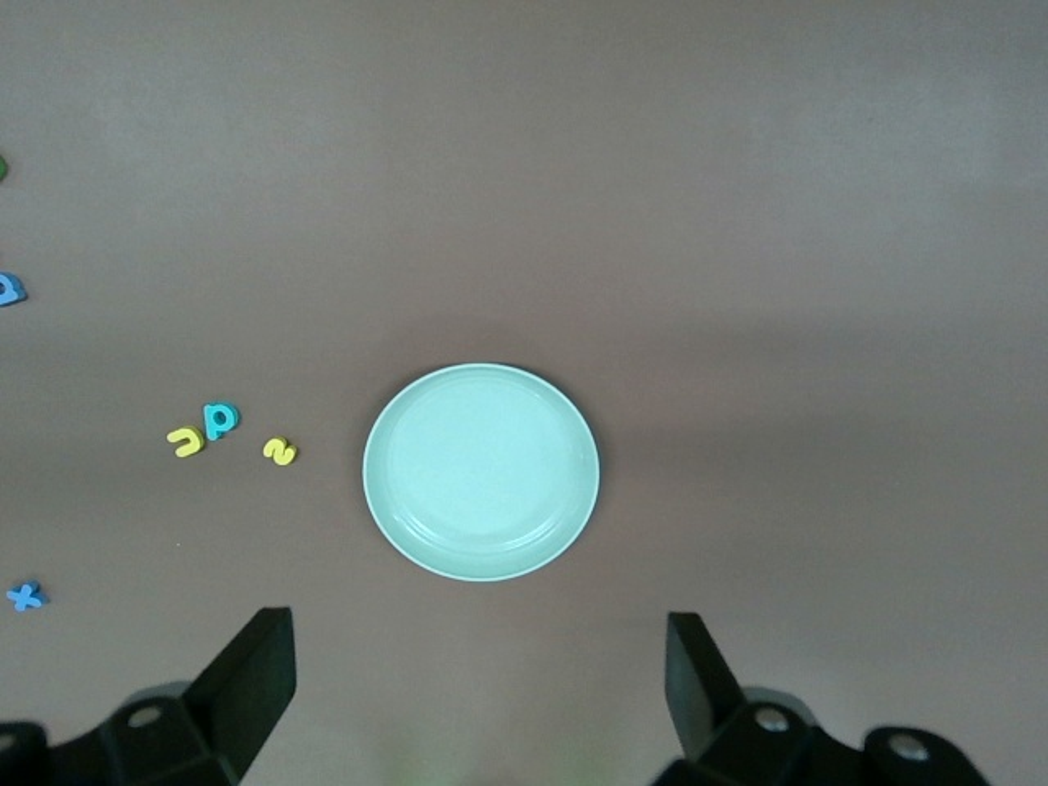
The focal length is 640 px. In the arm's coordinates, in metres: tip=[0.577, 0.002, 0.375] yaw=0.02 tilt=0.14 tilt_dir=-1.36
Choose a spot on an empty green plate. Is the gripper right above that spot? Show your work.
Empty green plate: pixel (480, 472)
Where the gripper would land: (497, 352)
Error right in the image ≈ -0.016 m
Error up in the image ≈ -0.106 m
Image right, in the arm's axes = (cos(yaw), sin(yaw)) = (cos(0.02), sin(0.02)) = (1.000, 0.020)
Image up, in the arm's axes = (-sin(yaw), cos(yaw)) = (-0.020, 1.000)
Move = error right × image right + error up × image up = -0.016 × (1.000, 0.020) + (-0.106) × (-0.020, 1.000) = (-0.014, -0.106) m
New position = tip + move = (0.577, 0.002) + (-0.014, -0.106) = (0.563, -0.104) m
Distance to move = √((-0.014)² + (-0.106)²) = 0.107 m
Lined up (within 0.02 m)? 0.107 ≥ 0.02, so no
